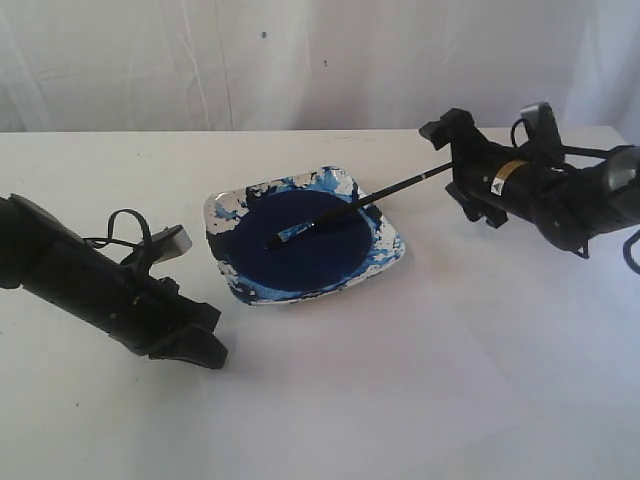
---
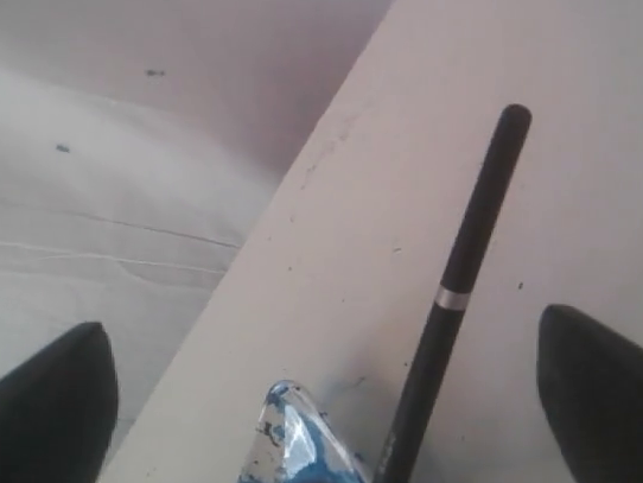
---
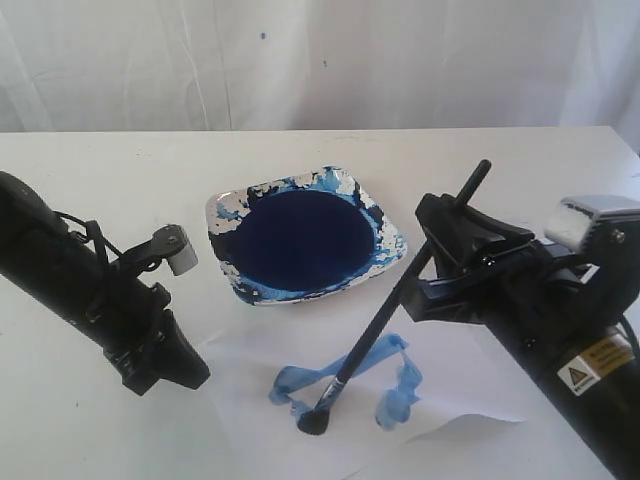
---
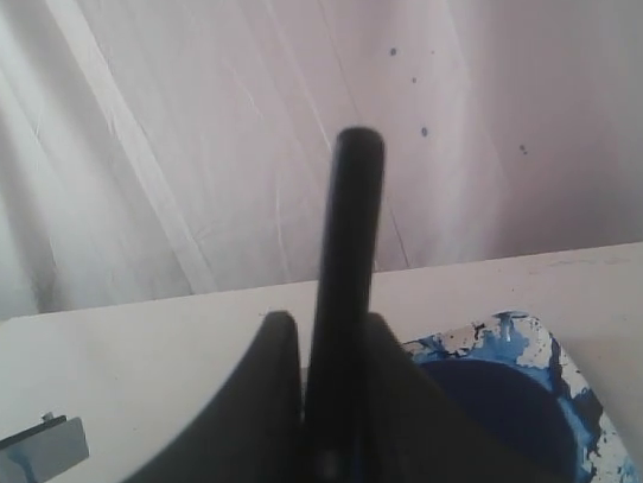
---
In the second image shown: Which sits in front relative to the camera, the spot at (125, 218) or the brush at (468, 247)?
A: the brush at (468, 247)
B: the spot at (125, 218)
A: the brush at (468, 247)

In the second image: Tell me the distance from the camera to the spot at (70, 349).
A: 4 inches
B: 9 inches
A: 4 inches

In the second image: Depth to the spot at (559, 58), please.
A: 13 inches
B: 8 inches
B: 8 inches

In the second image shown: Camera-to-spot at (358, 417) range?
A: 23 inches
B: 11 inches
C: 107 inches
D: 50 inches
B: 11 inches

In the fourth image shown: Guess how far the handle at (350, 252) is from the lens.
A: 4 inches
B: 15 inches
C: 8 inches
A: 4 inches

